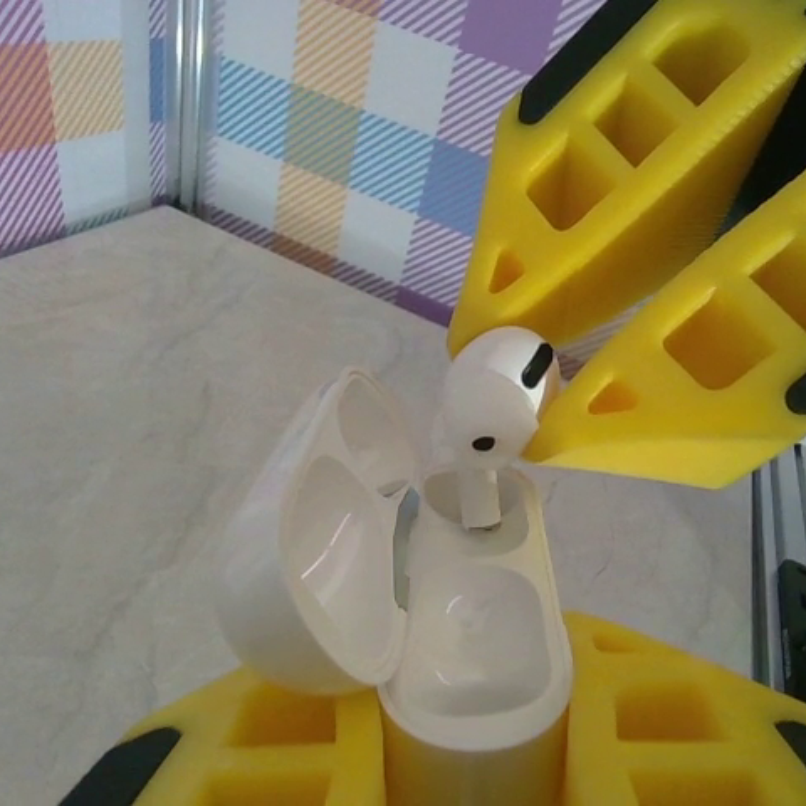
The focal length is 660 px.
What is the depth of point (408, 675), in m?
0.069
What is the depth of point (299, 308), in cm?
66.5
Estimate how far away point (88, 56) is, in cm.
62.7
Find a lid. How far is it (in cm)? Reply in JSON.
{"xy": [308, 613], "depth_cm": 5.9}
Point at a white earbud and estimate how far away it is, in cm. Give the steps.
Pixel: (502, 378)
Opposite edges: (459, 479), (525, 330)
Span in pixels = sqrt((525 - 459)**2 + (479 - 330)**2) = 163 px
Actual span ~ 2.3 cm
Distance from the camera = focal length * actual span / span in pixels = 660 * 2.3 / 163 = 9.3 cm
